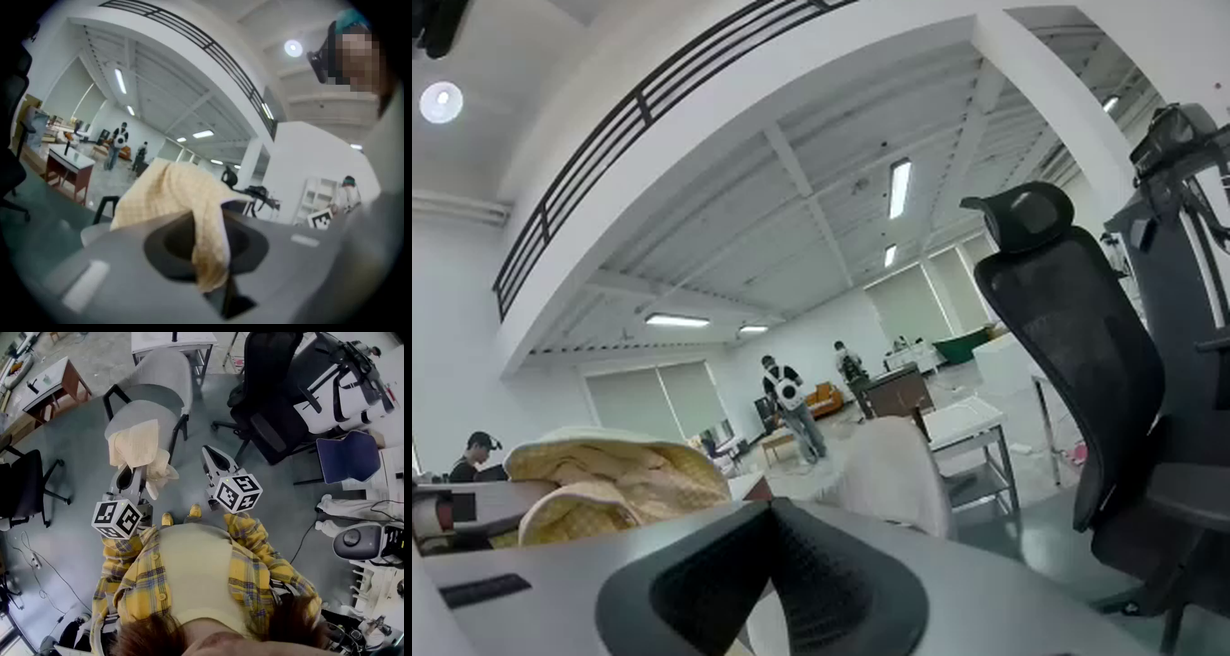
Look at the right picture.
> Say the depth of pixel x=572, y=162.
5.8 feet.
> How far is pixel x=805, y=250 to pixel x=732, y=260?
3.9 feet.
> what depth is pixel x=587, y=358 at
10.5 feet.
> Can you tell how far pixel x=732, y=260 is from the camera?
10.7 feet.
